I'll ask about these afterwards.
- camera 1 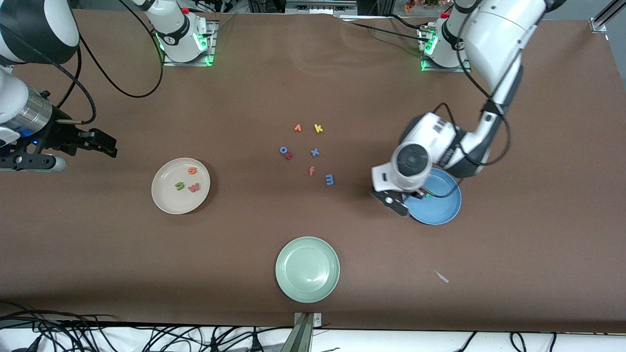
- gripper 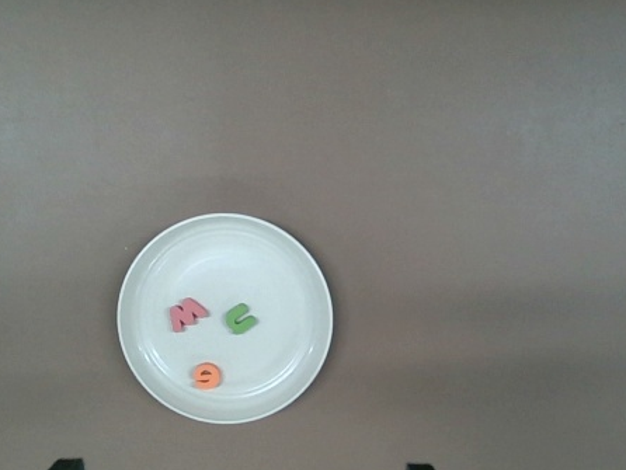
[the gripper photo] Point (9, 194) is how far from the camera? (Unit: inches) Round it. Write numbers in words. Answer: twenty inches
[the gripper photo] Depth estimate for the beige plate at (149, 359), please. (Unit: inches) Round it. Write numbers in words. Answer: twenty inches
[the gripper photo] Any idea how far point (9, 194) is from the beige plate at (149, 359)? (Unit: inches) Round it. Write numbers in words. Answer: eight inches
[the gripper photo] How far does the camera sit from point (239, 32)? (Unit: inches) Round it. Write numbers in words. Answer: twenty inches
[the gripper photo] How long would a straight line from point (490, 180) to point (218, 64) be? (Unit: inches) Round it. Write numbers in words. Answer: eleven inches
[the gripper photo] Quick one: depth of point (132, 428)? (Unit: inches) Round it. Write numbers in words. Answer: twenty inches
